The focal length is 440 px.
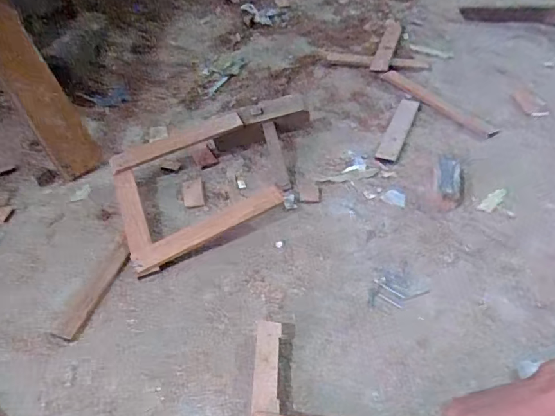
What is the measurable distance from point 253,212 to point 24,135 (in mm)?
511

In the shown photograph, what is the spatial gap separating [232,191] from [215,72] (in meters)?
0.431

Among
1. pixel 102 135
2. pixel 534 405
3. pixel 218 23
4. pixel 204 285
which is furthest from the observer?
pixel 218 23

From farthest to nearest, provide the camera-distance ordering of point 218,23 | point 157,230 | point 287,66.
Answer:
1. point 218,23
2. point 287,66
3. point 157,230

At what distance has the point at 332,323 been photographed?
0.592 m

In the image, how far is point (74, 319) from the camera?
1.882ft

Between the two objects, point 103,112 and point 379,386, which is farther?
point 103,112

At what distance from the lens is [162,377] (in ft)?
1.712

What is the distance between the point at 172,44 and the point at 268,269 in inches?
30.30

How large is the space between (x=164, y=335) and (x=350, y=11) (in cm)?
109.7

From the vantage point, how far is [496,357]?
56.6cm

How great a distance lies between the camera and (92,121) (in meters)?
0.879

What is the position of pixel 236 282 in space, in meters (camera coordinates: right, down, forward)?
(-0.062, 0.109, 0.636)

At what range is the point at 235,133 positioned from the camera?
812 millimetres

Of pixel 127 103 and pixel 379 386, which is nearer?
pixel 379 386

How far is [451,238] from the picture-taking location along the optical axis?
71.4cm

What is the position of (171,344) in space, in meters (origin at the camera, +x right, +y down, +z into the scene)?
(-0.140, 0.178, 0.554)

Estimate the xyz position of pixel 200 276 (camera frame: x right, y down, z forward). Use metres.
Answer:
(-0.115, 0.101, 0.635)

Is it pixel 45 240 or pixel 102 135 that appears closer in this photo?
pixel 45 240

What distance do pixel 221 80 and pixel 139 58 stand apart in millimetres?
237

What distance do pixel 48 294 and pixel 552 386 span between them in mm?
603

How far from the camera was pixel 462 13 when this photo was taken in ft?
4.158

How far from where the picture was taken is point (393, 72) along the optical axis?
105.1 cm
